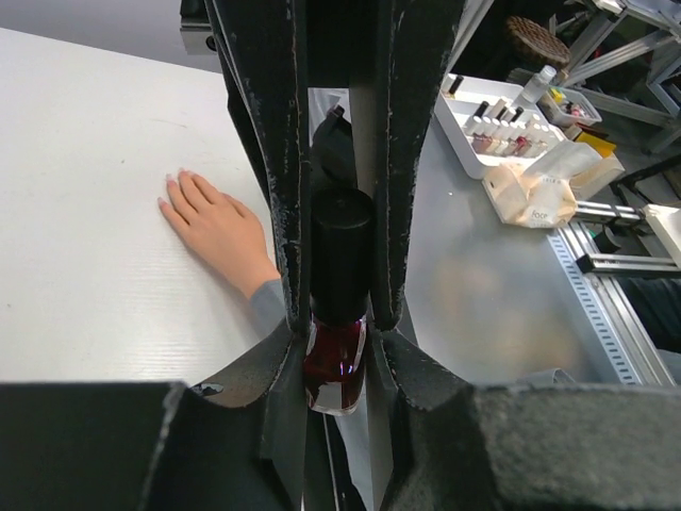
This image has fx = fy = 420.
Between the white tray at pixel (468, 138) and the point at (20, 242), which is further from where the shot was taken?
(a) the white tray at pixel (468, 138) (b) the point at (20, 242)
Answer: a
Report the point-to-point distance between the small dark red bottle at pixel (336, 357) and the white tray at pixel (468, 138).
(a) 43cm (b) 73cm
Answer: b
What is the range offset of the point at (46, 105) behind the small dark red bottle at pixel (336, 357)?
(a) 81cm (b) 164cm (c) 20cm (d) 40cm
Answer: d
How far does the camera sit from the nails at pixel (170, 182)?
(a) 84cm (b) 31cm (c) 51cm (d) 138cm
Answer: c
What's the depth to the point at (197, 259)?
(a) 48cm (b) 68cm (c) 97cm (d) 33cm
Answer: a
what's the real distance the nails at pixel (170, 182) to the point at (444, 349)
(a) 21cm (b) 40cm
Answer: b
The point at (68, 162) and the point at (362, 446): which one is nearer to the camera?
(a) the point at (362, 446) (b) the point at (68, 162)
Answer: a
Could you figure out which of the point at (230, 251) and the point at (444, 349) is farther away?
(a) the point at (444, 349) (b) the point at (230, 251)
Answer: a
